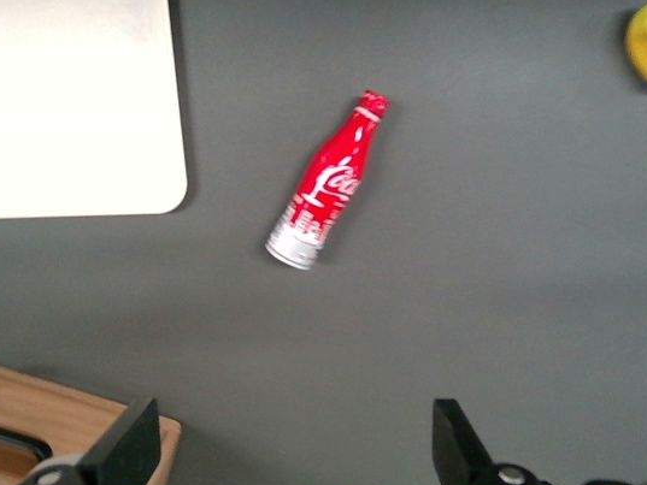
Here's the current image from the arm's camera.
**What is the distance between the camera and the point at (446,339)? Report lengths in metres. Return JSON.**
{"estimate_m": 0.542}

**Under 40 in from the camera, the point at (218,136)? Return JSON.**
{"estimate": true}

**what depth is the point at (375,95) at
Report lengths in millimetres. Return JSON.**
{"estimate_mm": 442}

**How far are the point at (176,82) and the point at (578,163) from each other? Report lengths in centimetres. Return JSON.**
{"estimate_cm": 42.7}

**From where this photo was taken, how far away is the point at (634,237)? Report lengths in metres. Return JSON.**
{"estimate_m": 0.513}

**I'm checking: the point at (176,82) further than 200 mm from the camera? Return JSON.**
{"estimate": true}

